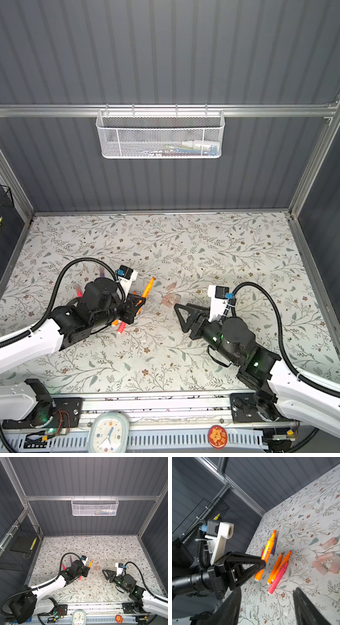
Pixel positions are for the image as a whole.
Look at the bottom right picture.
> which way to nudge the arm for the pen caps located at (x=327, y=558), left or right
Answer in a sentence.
To grasp the pen caps located at (x=327, y=558), the jaws have to slide right.
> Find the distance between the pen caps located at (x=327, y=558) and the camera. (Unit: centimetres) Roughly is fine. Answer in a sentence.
The picture puts the pen caps located at (x=327, y=558) at a depth of 23 cm.
